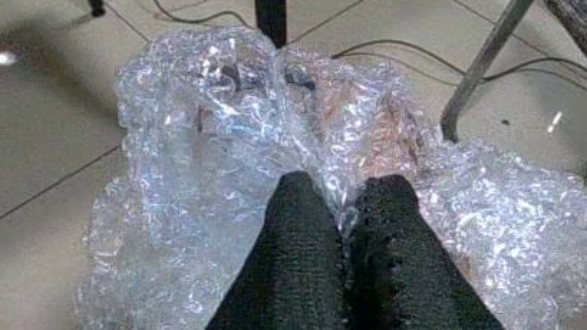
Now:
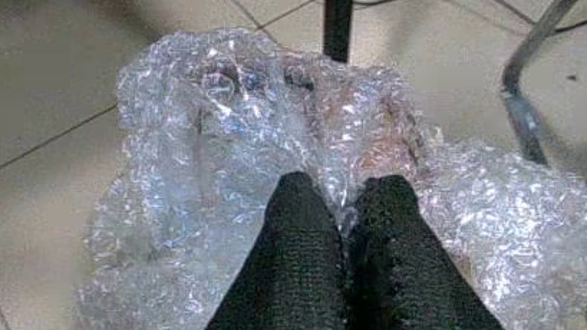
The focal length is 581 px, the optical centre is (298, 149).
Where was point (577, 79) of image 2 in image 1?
[509, 123]
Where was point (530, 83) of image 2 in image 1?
[466, 130]
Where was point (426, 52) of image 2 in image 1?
hidden
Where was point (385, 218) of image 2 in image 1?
on the gripper
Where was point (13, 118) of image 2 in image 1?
out of view
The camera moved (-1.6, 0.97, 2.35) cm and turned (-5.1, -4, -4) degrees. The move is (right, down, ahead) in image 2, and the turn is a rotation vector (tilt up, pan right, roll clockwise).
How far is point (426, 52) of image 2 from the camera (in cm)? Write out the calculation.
Same point in image 1: hidden, so can't triangulate
Depth by eye ≈ 92.5 cm
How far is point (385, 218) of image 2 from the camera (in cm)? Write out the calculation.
Same point in image 1: it moves with the camera, so can't triangulate
Depth by eye ≈ 8.0 cm
